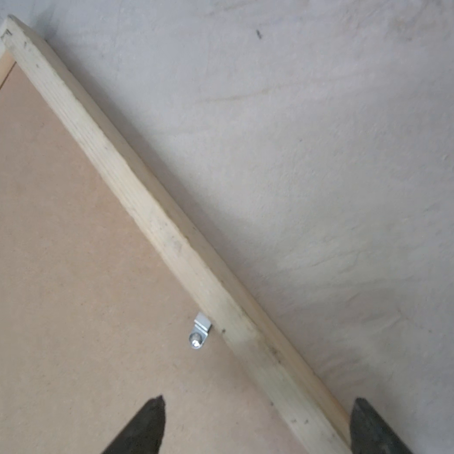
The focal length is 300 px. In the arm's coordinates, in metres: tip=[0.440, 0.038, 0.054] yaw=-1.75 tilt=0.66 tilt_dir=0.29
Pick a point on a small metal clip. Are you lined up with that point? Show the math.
Small metal clip: pixel (201, 328)
Where the gripper would land if it went straight down: (274, 396)
Gap right in the image ~ -0.038 m
Gap up in the image ~ 0.023 m
Image right, in the arm's axes = (cos(yaw), sin(yaw)) = (cos(-1.75), sin(-1.75)) = (-0.178, -0.984)
Image up, in the arm's axes = (-sin(yaw), cos(yaw)) = (0.984, -0.178)
Move = gap right * image right + gap up * image up = -0.038 * (-0.178, -0.984) + 0.023 * (0.984, -0.178) = (0.029, 0.033) m
Goal = tip + move = (0.440, 0.038) + (0.029, 0.033) = (0.469, 0.071) m
Length of the move = sqrt(0.029**2 + 0.033**2) = 0.044 m
Lined up (within 0.02 m)? 0.044 >= 0.02, so no
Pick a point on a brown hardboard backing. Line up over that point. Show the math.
Brown hardboard backing: pixel (22, 331)
Where the gripper would land if it went straight down: (274, 396)
Gap right in the image ~ -0.161 m
Gap up in the image ~ 0.017 m
Image right, in the arm's axes = (cos(yaw), sin(yaw)) = (cos(-1.75), sin(-1.75)) = (-0.178, -0.984)
Image up, in the arm's axes = (-sin(yaw), cos(yaw)) = (0.984, -0.178)
Move = gap right * image right + gap up * image up = -0.161 * (-0.178, -0.984) + 0.017 * (0.984, -0.178) = (0.045, 0.155) m
Goal = tip + move = (0.440, 0.038) + (0.045, 0.155) = (0.485, 0.193) m
Length of the move = sqrt(0.045**2 + 0.155**2) = 0.161 m
Lined up already (within 0.02 m)? 0.161 >= 0.02, so no
